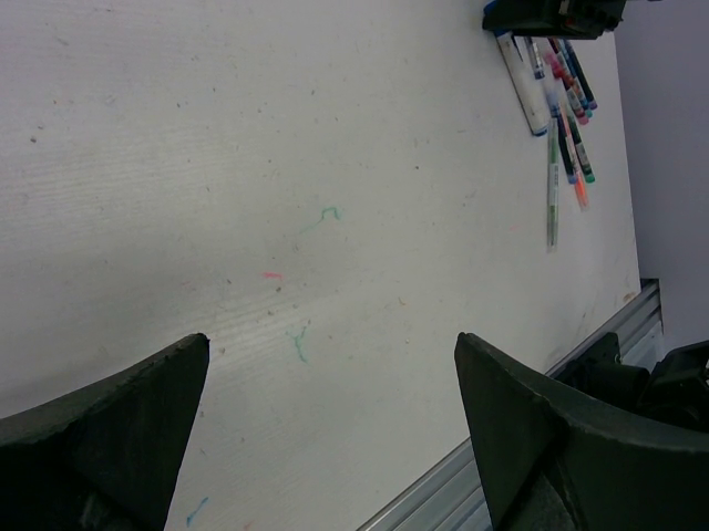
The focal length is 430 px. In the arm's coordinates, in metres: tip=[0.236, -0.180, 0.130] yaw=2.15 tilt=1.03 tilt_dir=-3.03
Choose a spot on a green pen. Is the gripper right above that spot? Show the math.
Green pen: at (552, 185)
Going straight down, the gripper lands at: (212, 316)
Gap right in the picture ~ 0.388 m
Gap up in the picture ~ 0.133 m
Picture right, in the arm's axes = (cos(yaw), sin(yaw)) = (cos(2.15), sin(2.15)) = (-0.547, 0.837)
Picture up, in the arm's axes = (-sin(yaw), cos(yaw)) = (-0.837, -0.547)
Move = gap right * picture right + gap up * picture up = 0.388 * (-0.547, 0.837) + 0.133 * (-0.837, -0.547) = (-0.324, 0.252) m
Goal = tip + move = (0.236, -0.180) + (-0.324, 0.252) = (-0.088, 0.072) m
Distance to move = sqrt((-0.324)**2 + 0.252**2) = 0.410 m
Lined up (within 0.02 m)? 0.410 >= 0.02, so no
